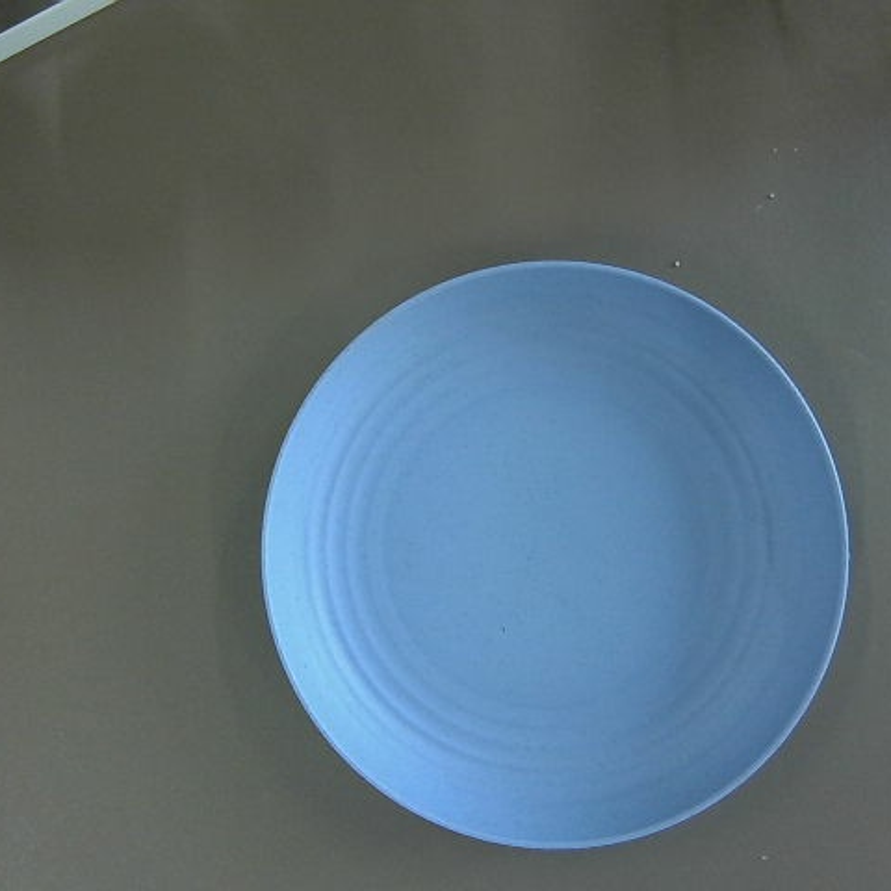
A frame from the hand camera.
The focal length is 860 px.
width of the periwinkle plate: 229 millimeters
